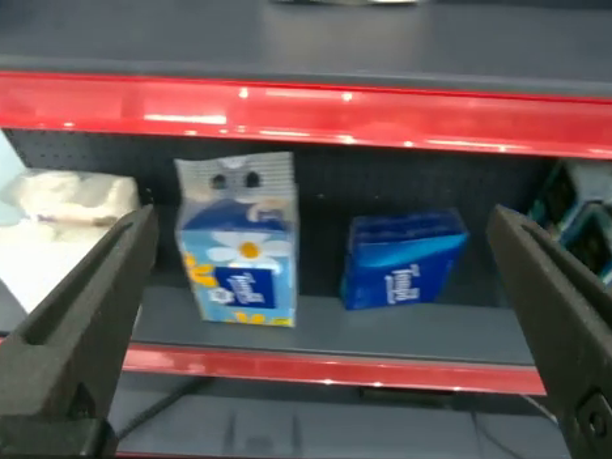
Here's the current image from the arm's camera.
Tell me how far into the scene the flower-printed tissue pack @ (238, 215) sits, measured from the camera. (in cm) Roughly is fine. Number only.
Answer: 50
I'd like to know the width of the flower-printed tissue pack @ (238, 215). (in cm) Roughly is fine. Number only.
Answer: 14
